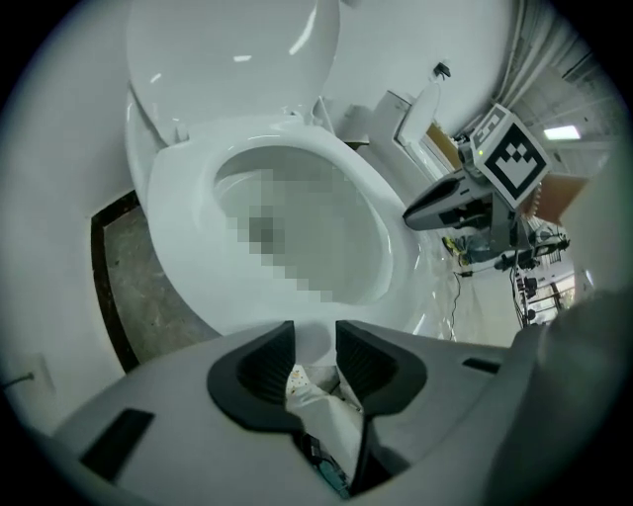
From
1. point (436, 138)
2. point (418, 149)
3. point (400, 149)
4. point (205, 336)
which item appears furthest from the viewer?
point (436, 138)

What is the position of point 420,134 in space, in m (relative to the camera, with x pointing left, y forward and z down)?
(-0.750, 0.764, -0.820)

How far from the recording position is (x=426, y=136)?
1.187 metres

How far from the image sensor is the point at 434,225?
163 mm

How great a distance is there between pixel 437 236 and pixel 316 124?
5.532 feet

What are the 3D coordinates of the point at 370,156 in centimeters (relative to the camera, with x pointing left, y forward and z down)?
(-37.8, 88.3, -63.9)

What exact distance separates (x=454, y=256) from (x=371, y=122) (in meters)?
1.705

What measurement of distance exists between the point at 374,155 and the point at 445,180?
2.912 ft

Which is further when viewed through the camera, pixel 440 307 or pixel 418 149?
pixel 440 307

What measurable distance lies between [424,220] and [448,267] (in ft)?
5.526

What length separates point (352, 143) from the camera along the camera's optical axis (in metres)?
1.093

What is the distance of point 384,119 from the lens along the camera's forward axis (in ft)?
2.134

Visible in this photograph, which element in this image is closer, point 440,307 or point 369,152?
point 369,152

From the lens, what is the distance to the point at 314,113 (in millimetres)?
290

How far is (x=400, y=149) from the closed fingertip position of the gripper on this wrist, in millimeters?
969

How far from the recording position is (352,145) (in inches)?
43.98

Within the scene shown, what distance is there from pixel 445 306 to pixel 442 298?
89 mm

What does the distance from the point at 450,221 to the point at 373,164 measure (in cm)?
96.5

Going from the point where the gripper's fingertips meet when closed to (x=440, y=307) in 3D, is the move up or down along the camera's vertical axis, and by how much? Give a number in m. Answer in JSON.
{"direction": "down", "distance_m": 0.429}

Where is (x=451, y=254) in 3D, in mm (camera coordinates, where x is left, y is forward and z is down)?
(-1590, 1382, 46)

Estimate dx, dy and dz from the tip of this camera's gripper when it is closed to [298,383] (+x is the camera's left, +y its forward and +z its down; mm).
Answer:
(65, 308, 414)

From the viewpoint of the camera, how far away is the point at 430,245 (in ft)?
3.930

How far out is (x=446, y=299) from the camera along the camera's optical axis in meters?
1.068

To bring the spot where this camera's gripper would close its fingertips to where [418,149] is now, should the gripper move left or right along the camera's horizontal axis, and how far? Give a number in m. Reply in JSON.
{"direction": "right", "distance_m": 0.711}

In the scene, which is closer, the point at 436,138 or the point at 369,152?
the point at 369,152

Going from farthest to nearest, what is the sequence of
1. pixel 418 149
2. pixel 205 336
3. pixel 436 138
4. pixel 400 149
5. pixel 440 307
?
1. pixel 436 138
2. pixel 440 307
3. pixel 418 149
4. pixel 400 149
5. pixel 205 336

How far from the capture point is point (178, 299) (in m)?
0.401
